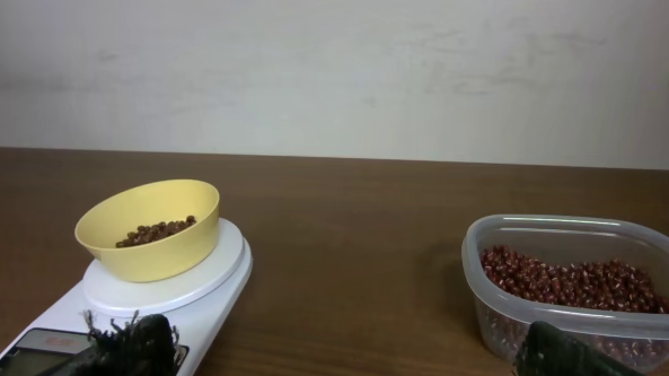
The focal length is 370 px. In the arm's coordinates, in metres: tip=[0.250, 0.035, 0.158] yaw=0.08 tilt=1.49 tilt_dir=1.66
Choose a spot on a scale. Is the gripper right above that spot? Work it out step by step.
Scale: pixel (194, 297)
Spot straight below the gripper: below the picture
Error right in the picture ≈ -0.138 m
Error up in the picture ≈ 0.161 m
Picture right, in the arm's axes = (cos(yaw), sin(yaw)) = (cos(0.08), sin(0.08)) = (0.997, 0.080)
Picture up, in the arm's axes = (-sin(yaw), cos(yaw)) = (-0.080, 0.997)
Move = error right × picture right + error up × picture up = -0.138 × (0.997, 0.080) + 0.161 × (-0.080, 0.997) = (-0.150, 0.149) m
Target = tip + move = (0.250, 0.035) + (-0.150, 0.149) = (0.100, 0.184) m
Length of the move = √((-0.150)² + 0.149²) = 0.211 m
Lined up (within 0.02 m)? 0.211 ≥ 0.02, so no
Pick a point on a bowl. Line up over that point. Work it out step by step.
Bowl: pixel (163, 201)
Spot straight below the gripper: below the picture
Error right in the picture ≈ -0.203 m
Error up in the picture ≈ 0.264 m
Picture right, in the arm's axes = (cos(yaw), sin(yaw)) = (cos(0.08), sin(0.08)) = (0.997, 0.080)
Picture up, in the arm's axes = (-sin(yaw), cos(yaw)) = (-0.080, 0.997)
Move = error right × picture right + error up × picture up = -0.203 × (0.997, 0.080) + 0.264 × (-0.080, 0.997) = (-0.224, 0.247) m
Target = tip + move = (0.250, 0.035) + (-0.224, 0.247) = (0.026, 0.282) m
Length of the move = √((-0.224)² + 0.247²) = 0.333 m
Lined up to begin with (within 0.02 m)? 0.333 ≥ 0.02, so no
